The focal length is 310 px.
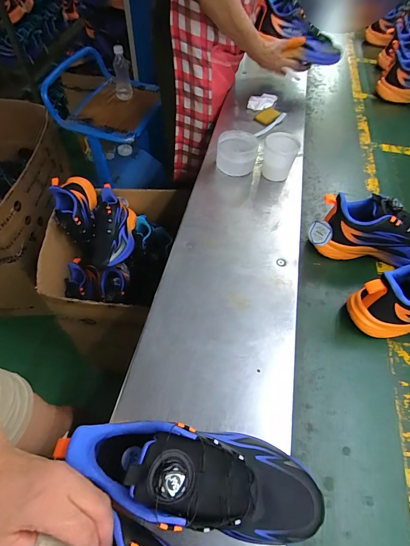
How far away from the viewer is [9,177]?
128.4 cm

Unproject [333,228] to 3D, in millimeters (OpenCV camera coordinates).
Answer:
(237, -83, 565)

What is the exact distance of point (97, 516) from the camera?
252 millimetres

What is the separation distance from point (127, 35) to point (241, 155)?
97.8 cm

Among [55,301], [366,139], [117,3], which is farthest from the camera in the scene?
[117,3]

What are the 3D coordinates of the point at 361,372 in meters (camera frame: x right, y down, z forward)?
(0.243, 0.154, 0.477)

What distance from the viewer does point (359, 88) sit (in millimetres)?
1037

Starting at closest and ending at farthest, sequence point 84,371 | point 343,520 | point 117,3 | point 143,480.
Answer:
1. point 143,480
2. point 343,520
3. point 84,371
4. point 117,3

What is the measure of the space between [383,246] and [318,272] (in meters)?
0.121

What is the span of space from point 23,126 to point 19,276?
2.290 ft

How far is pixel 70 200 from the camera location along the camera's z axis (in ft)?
2.754

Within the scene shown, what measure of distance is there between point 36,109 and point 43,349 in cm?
96.0

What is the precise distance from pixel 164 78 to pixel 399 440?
123.7 cm

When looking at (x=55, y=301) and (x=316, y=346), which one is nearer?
(x=316, y=346)

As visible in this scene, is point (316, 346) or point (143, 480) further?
point (316, 346)

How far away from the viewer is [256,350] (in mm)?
472

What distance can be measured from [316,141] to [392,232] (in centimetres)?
43.4

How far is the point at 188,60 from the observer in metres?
0.801

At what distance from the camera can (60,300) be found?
0.708 m

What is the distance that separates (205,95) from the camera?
86.7 cm

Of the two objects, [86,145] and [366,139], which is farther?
[86,145]

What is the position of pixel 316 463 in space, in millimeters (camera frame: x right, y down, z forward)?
(148, 253, 409)

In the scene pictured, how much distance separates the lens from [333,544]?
361 millimetres
